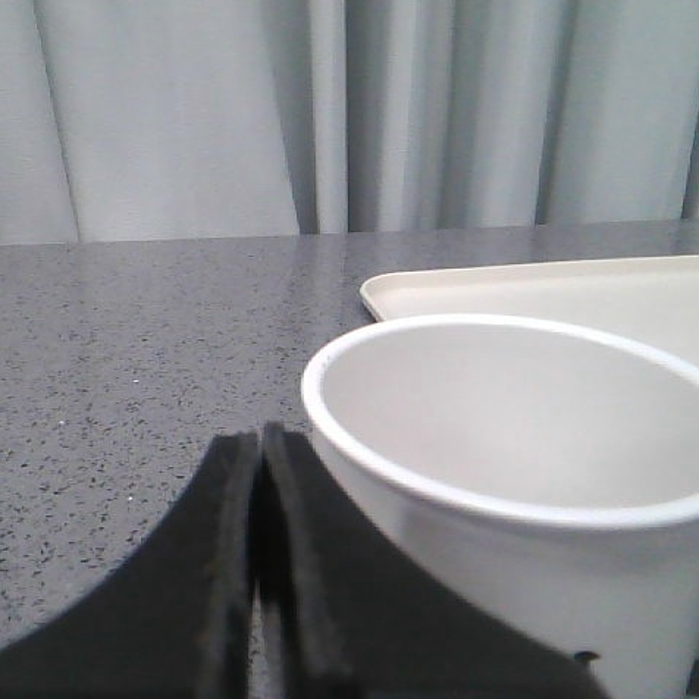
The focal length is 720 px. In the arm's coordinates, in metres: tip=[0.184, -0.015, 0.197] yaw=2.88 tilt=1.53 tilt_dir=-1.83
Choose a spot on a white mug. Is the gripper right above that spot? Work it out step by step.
White mug: pixel (522, 479)
Going straight down, the gripper lands: below the picture
Offset right in the picture ≈ 0.077 m
Offset up in the picture ≈ 0.076 m
Picture right, in the arm's axes = (cos(yaw), sin(yaw)) = (cos(2.88), sin(2.88)) = (-0.966, 0.259)
Picture up, in the arm's axes = (-sin(yaw), cos(yaw)) = (-0.259, -0.966)
Move = offset right * picture right + offset up * picture up = 0.077 * (-0.966, 0.259) + 0.076 * (-0.259, -0.966) = (-0.094, -0.053) m
Target = tip + move = (0.184, -0.015) + (-0.094, -0.053) = (0.090, -0.068) m
Length of the move = sqrt((-0.094)^2 + (-0.053)^2) = 0.108 m
Lined up (within 0.02 m)? 0.108 >= 0.02, so no
